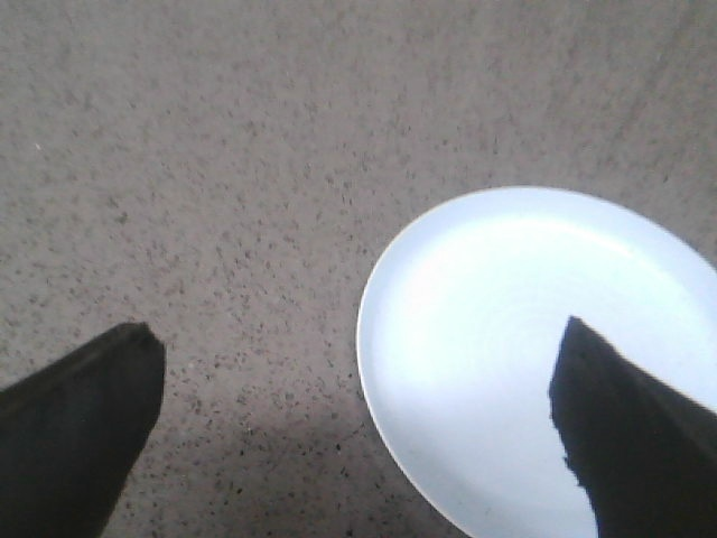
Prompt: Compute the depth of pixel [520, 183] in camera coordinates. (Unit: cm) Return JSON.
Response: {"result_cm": 32.5}

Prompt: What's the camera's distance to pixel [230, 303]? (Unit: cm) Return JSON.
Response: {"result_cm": 27.4}

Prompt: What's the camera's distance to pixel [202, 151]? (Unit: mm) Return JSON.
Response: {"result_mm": 334}

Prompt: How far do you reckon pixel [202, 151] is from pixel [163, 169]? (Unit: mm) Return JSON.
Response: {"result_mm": 25}

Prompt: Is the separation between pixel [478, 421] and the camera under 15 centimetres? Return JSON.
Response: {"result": false}

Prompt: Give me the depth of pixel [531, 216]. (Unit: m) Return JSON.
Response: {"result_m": 0.300}

